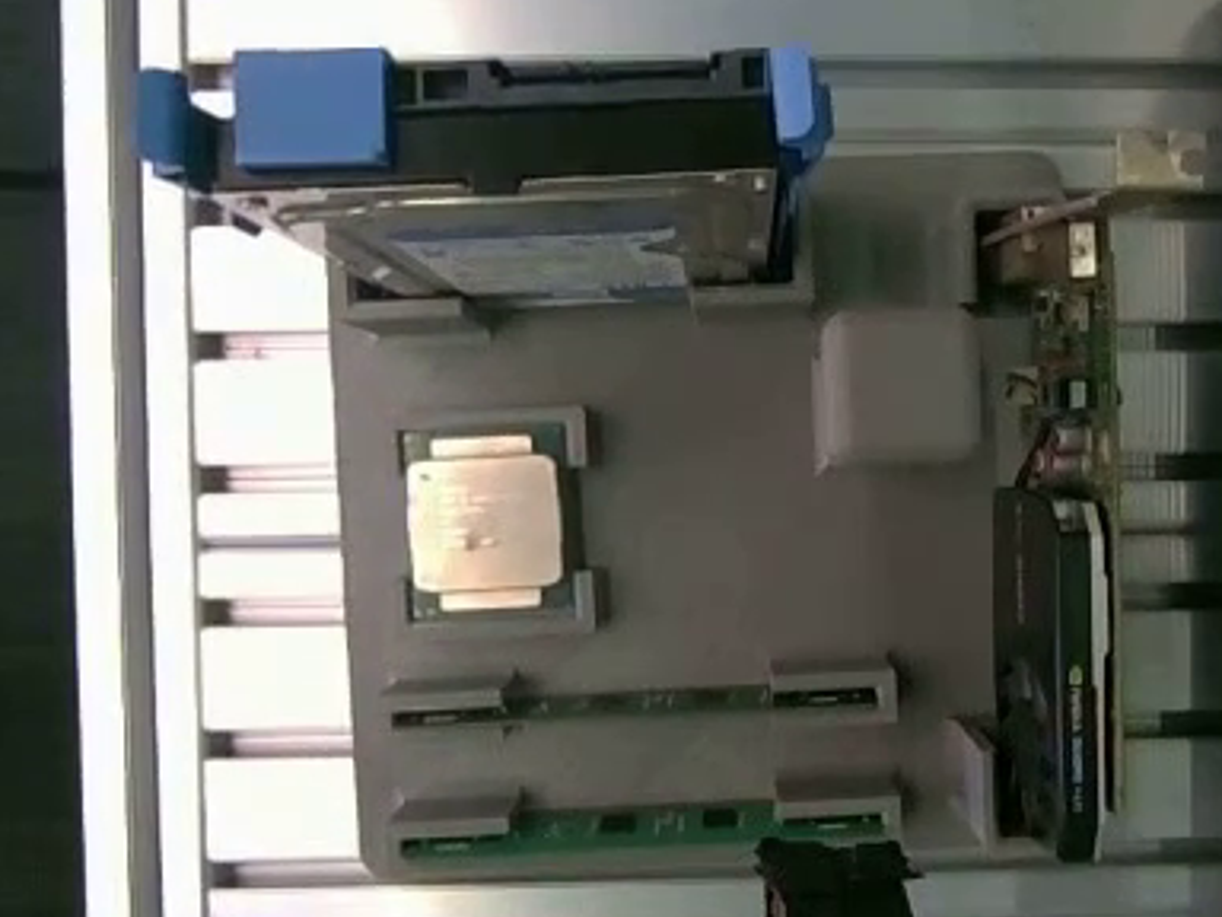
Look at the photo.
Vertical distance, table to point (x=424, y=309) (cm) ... 4.6
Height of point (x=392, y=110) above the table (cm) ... 15.9
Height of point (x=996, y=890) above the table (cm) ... 0.0
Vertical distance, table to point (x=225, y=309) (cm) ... 0.0
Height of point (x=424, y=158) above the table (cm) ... 15.7
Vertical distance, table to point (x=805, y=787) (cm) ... 1.8
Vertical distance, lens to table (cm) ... 38.0
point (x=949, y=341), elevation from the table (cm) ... 14.6
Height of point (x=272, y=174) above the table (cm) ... 15.7
